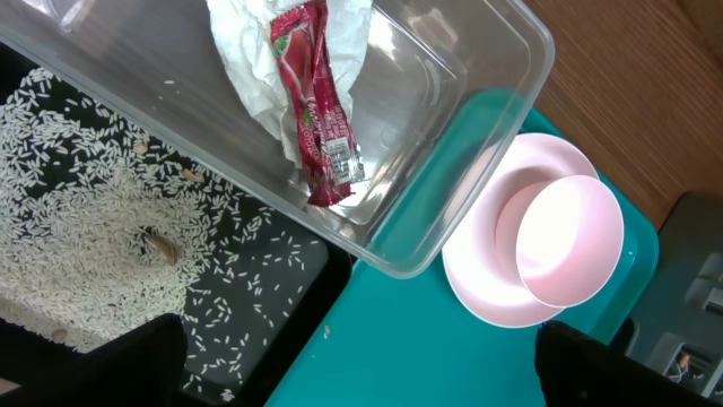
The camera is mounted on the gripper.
how far ahead along the gripper direction is the white napkin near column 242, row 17
Reply in plain English.
It's 7.7in.
is the white napkin left of the jaws
Yes.
In this wrist-cam shot, should you move up or down to point straight at the white napkin? Reply in plain English.
Up from the camera's view.
